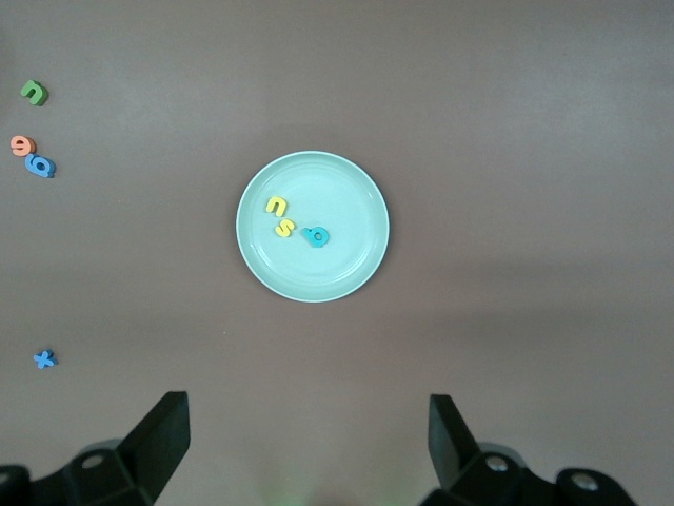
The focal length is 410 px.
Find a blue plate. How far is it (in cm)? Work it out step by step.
Position in the image: (329, 194)
Endpoints: (258, 173), (366, 280)
Apparent size = √((366 − 258)² + (280 − 173)²) = 152 px
True size ≈ 19.8 cm
Distance = focal length × true size ÷ apparent size = 410 × 19.8 ÷ 152 = 53.4 cm
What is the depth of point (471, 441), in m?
0.116
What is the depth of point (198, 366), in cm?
60.0
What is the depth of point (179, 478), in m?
0.641
